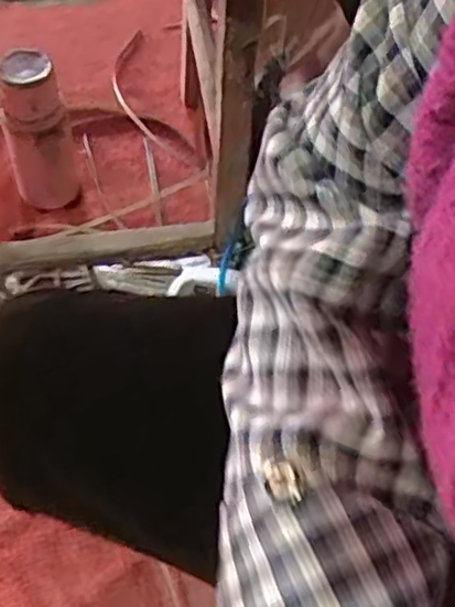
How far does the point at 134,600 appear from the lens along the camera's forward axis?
0.764 m

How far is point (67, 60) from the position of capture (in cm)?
119.4

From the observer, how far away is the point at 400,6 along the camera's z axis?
0.247 meters

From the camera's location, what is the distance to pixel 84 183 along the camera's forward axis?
3.427 ft

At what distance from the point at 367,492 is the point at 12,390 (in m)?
0.274

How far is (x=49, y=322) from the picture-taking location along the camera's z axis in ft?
1.607

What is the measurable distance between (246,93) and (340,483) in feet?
1.815

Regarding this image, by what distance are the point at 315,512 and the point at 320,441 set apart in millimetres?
25

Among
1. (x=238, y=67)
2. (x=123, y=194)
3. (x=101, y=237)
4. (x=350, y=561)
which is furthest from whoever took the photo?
(x=123, y=194)

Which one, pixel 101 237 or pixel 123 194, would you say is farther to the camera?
pixel 123 194

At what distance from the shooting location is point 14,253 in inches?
36.38

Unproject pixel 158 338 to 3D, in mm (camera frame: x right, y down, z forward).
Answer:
(-46, 23, 506)

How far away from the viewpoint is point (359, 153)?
269 mm

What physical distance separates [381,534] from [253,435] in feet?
0.180

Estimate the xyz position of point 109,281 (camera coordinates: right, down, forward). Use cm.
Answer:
(-14.9, -2.8, 96.8)

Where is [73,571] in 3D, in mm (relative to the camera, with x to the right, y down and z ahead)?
(-155, 268, 775)

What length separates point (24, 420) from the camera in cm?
47.0

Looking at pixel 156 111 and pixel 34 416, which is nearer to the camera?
pixel 34 416

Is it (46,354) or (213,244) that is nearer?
(46,354)

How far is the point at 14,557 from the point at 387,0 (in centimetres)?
68.8

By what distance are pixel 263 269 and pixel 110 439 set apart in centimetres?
23.5

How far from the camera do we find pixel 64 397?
48.2cm

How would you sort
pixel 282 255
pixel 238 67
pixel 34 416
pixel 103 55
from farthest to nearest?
pixel 103 55, pixel 238 67, pixel 34 416, pixel 282 255
